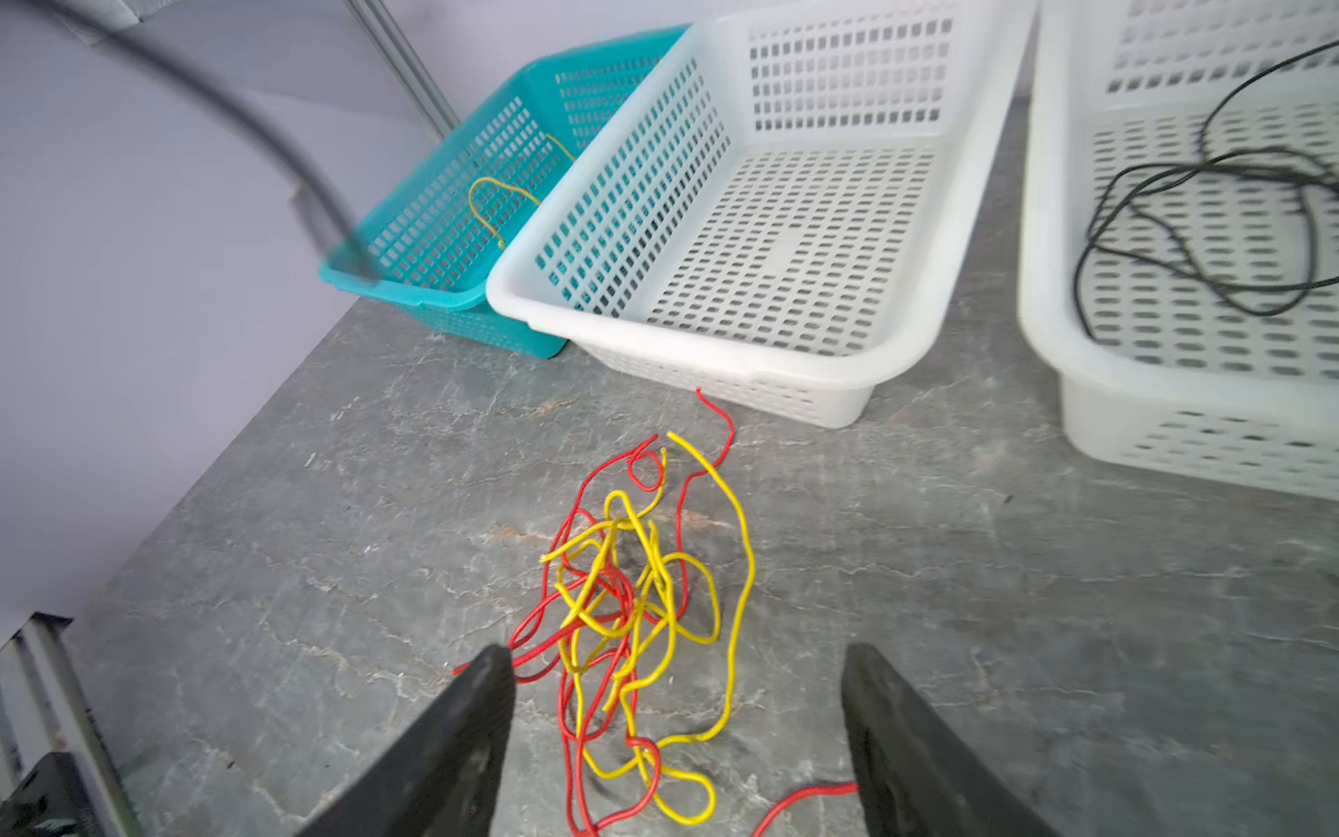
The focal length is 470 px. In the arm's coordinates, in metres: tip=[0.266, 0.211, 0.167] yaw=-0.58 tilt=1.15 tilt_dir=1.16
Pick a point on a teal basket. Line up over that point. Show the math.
Teal basket: at (427, 296)
Where the gripper would land: (795, 732)
Offset right in the picture: about -0.204 m
Offset up in the picture: about 0.243 m
Picture right, in the arm's axes = (cos(yaw), sin(yaw)) = (cos(-0.58), sin(-0.58)) = (0.836, -0.548)
Picture up, in the arm's axes = (-sin(yaw), cos(yaw)) = (0.548, 0.836)
Move = offset right * picture right + offset up * picture up = -0.204 * (0.836, -0.548) + 0.243 * (0.548, 0.836) = (-0.037, 0.315) m
Goal = tip + move = (0.266, 0.211) + (-0.037, 0.315) = (0.229, 0.526) m
Distance to move = sqrt((-0.037)^2 + 0.315^2) = 0.317 m
Lined up to begin with (within 0.02 m)? 0.317 >= 0.02, so no
